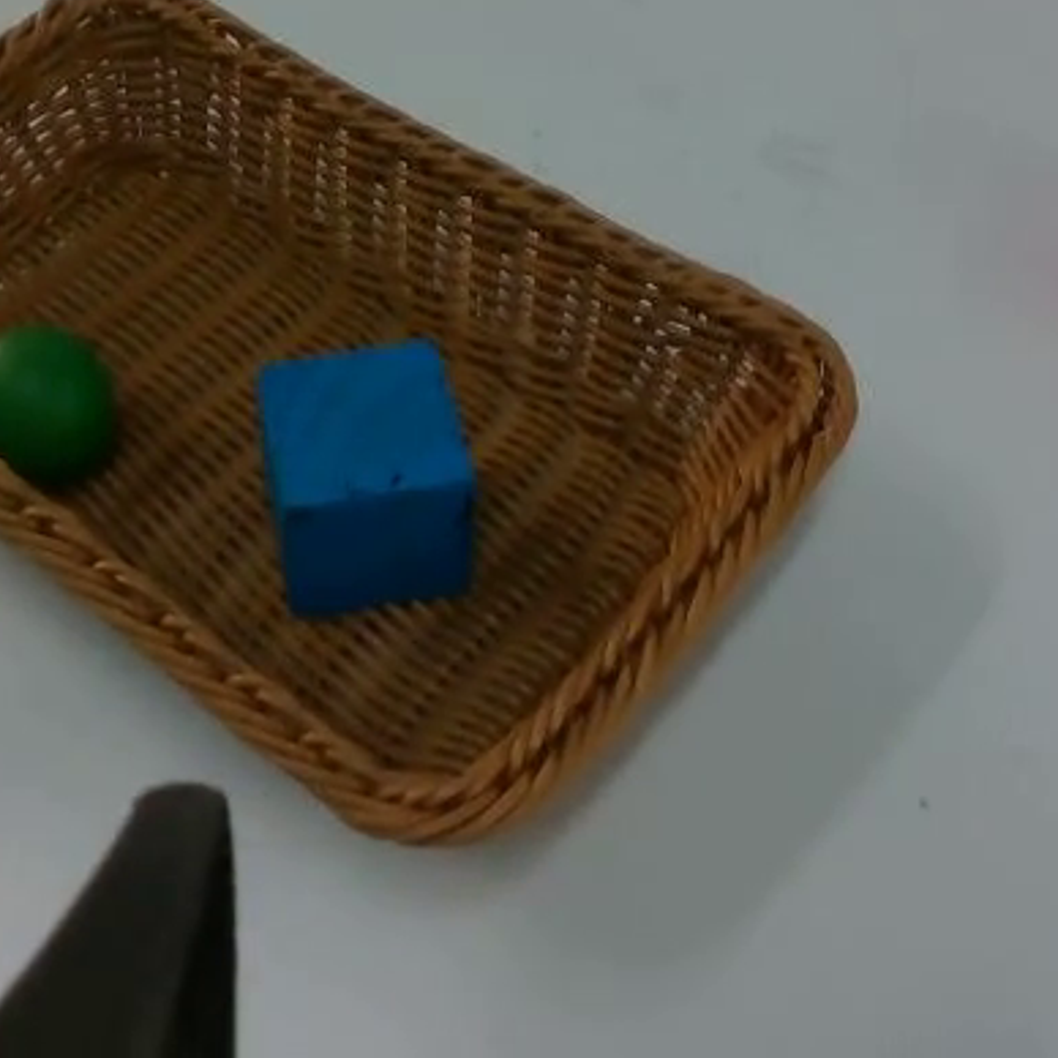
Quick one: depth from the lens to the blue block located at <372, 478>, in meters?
0.421 m from the camera.

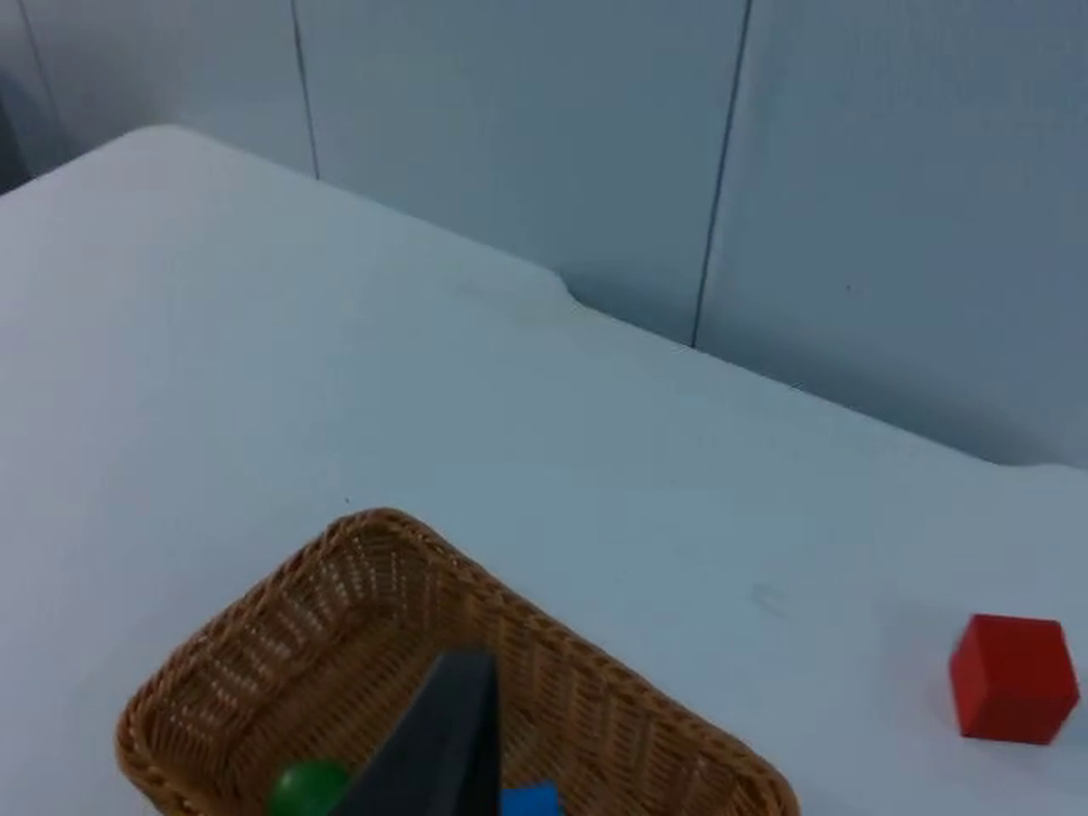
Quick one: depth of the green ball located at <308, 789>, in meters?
0.485 m from the camera.

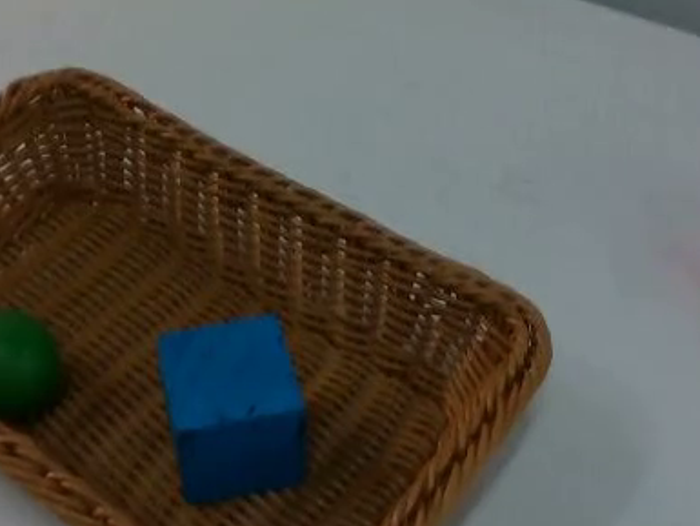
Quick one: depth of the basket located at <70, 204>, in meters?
0.563 m from the camera.

